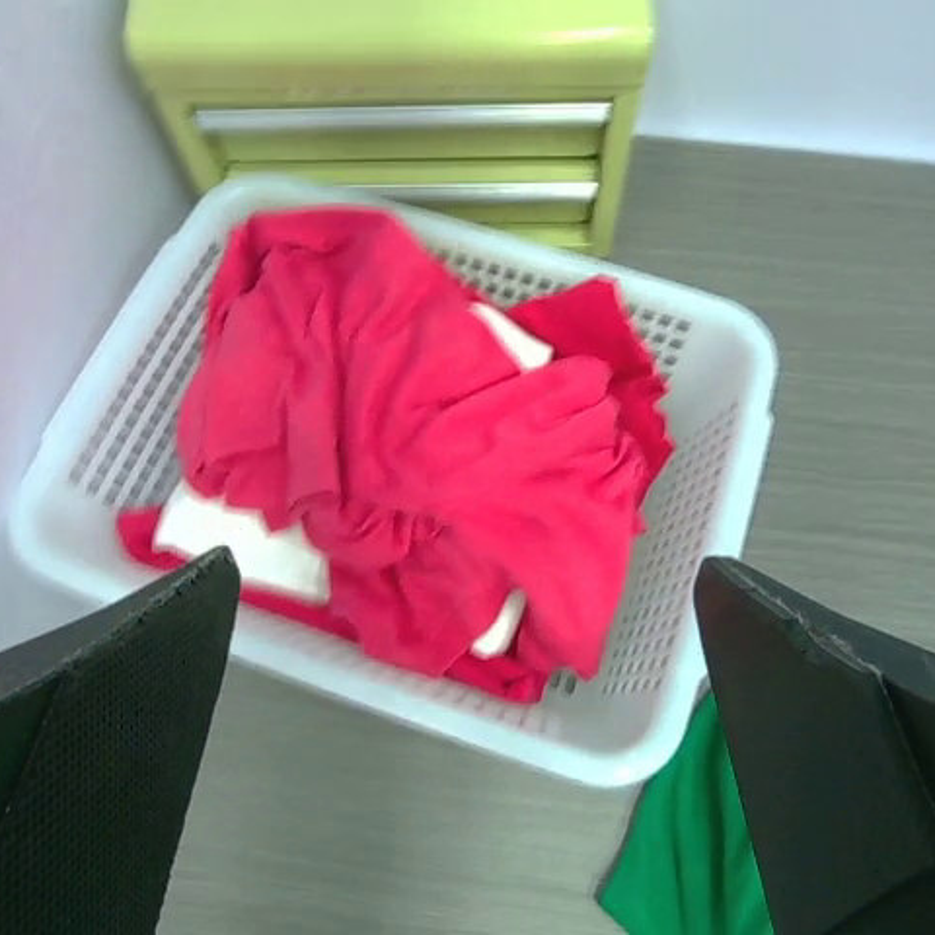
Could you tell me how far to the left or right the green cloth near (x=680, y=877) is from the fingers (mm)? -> Right by 102 millimeters.
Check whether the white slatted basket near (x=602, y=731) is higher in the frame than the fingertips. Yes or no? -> No.
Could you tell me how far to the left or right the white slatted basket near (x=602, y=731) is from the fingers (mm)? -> Right by 57 millimeters.
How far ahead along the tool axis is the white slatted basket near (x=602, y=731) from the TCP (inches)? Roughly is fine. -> ~2 inches.
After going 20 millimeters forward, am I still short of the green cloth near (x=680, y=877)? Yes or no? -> No.
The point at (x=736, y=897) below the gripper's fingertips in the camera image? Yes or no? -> Yes.
